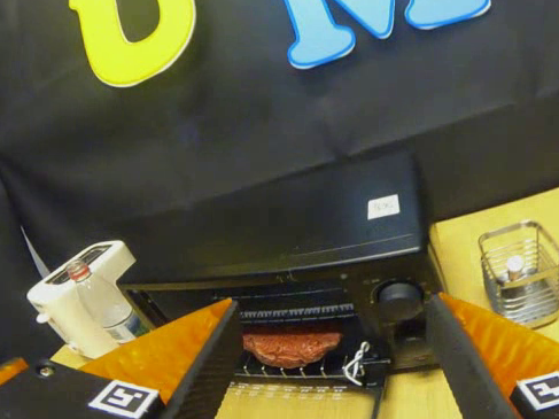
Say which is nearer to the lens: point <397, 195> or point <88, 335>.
point <397, 195>
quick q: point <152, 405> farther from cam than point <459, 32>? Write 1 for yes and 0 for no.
0
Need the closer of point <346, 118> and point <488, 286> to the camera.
point <488, 286>
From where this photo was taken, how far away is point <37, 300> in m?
0.499
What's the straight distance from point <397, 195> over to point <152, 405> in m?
0.317
